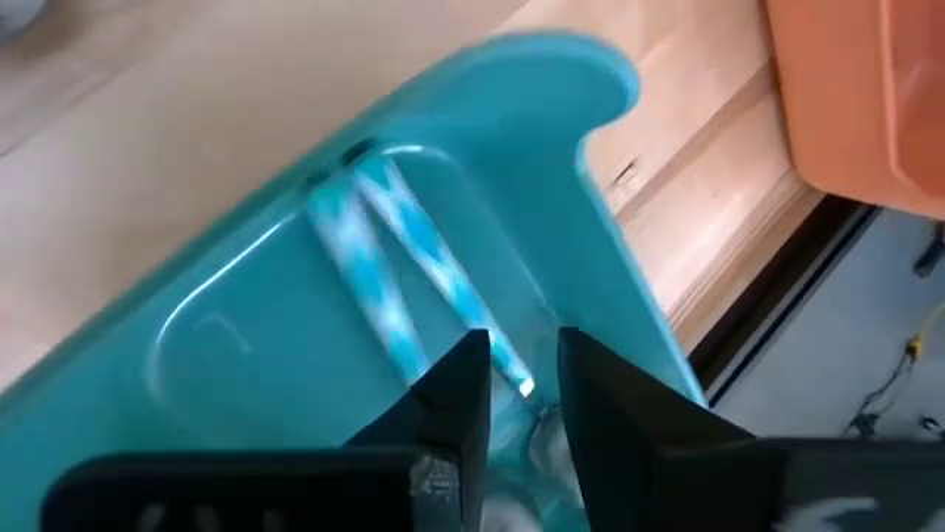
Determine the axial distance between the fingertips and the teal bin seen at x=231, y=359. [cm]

3.1 centimetres

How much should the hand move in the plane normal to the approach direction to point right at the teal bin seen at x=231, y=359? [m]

left 0.087 metres, down 0.022 metres

